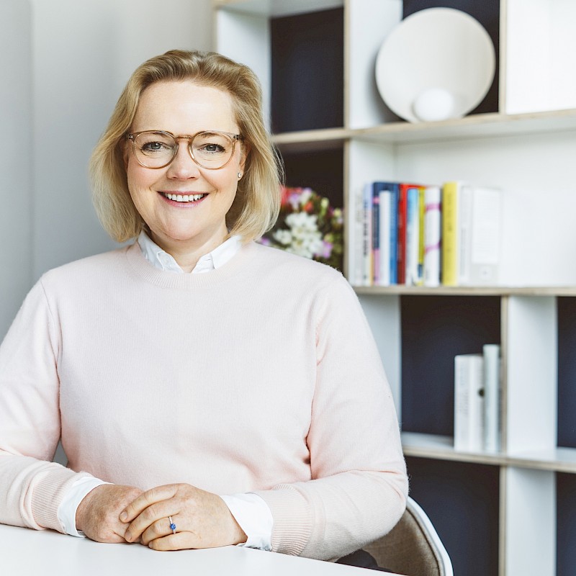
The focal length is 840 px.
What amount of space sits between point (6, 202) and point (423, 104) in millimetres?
1170

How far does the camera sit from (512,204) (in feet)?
7.93

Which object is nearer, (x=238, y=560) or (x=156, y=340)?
(x=238, y=560)

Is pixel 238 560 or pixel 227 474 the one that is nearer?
pixel 238 560

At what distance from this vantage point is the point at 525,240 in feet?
7.88

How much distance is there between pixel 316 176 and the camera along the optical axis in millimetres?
2760

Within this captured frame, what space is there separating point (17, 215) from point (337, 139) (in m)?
0.92

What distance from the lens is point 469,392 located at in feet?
7.50

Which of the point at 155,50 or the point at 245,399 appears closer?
the point at 245,399

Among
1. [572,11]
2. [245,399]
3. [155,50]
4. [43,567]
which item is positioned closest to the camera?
[43,567]

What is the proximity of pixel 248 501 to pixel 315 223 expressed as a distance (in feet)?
4.30

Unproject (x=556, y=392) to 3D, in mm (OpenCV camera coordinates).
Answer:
(760, 294, 2383)

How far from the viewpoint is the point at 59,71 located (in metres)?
2.42

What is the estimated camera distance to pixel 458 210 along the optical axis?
7.56 feet

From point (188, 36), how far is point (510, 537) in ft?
6.26

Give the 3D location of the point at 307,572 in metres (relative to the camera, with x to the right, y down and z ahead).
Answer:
(0.02, 0.35, 1.04)

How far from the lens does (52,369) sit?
161 cm

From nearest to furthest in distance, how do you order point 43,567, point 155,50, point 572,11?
1. point 43,567
2. point 572,11
3. point 155,50

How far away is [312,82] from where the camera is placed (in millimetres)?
2803

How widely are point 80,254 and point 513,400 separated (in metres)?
1.31

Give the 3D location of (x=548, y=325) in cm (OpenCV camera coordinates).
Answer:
(71, 10, 231)

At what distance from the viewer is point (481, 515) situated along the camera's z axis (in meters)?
2.52

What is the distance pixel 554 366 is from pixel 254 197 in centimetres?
109
